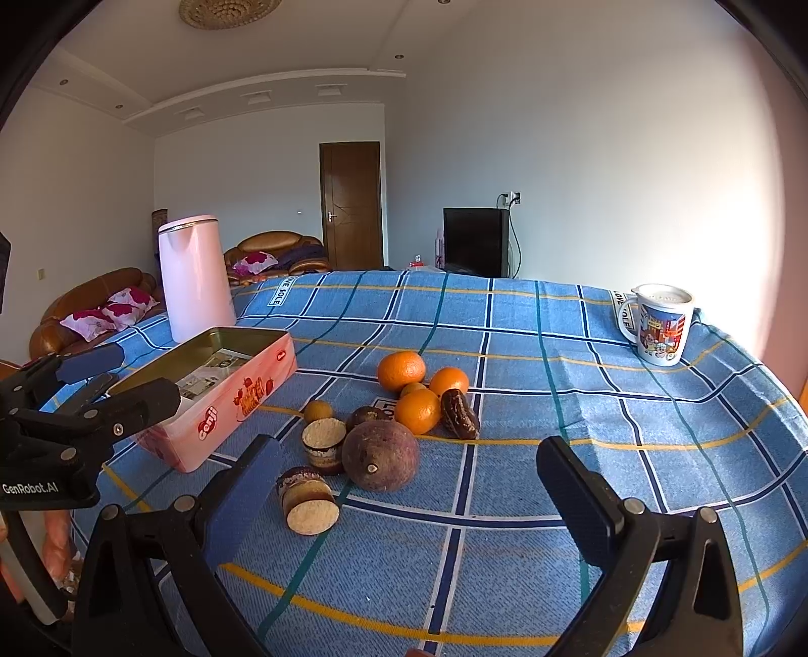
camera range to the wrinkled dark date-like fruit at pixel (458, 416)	23 cm
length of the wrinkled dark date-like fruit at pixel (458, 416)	4 cm
